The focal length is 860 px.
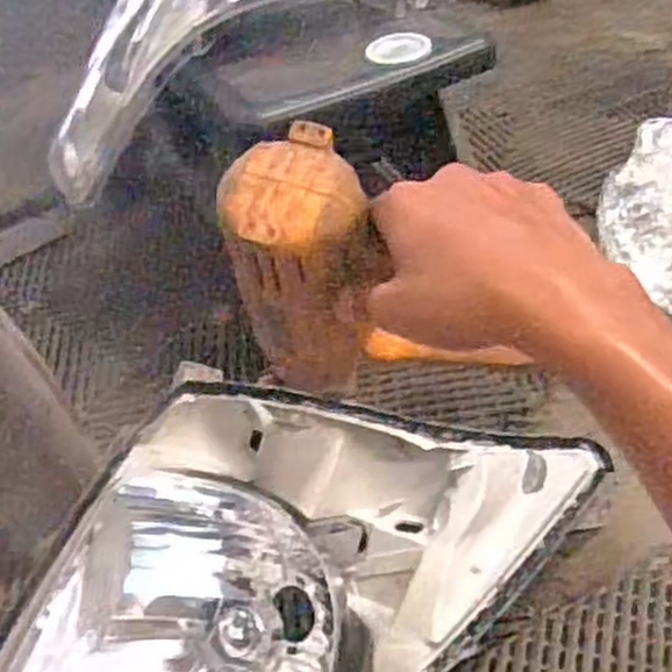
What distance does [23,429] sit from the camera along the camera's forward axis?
0.78m

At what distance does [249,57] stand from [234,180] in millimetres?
413

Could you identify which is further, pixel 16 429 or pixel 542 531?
pixel 16 429

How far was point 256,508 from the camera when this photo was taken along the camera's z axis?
0.59 metres

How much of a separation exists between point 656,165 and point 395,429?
0.58 metres

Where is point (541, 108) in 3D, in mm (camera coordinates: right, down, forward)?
(309, -342, 1288)

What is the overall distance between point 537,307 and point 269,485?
351 millimetres

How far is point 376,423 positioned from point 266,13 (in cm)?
38.4

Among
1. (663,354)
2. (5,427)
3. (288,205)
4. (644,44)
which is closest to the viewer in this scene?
(663,354)

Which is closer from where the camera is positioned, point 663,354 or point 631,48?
point 663,354

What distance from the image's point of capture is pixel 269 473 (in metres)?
0.63

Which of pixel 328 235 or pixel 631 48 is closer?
pixel 328 235

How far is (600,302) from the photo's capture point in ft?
1.05

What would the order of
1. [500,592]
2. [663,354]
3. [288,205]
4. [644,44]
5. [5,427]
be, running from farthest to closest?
[644,44] → [5,427] → [500,592] → [288,205] → [663,354]

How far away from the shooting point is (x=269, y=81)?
80.0 cm

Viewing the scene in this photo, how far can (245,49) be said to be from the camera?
0.78 metres

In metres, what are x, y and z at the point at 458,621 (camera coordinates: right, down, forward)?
(0.086, 0.201, 0.602)

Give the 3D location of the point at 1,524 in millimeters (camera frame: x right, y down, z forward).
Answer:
(-294, 167, 769)

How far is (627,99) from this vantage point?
1.22 meters

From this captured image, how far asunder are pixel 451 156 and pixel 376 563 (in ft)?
1.33

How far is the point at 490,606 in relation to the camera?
61.9 cm

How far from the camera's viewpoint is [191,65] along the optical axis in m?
0.78

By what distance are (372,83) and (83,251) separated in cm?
49.4
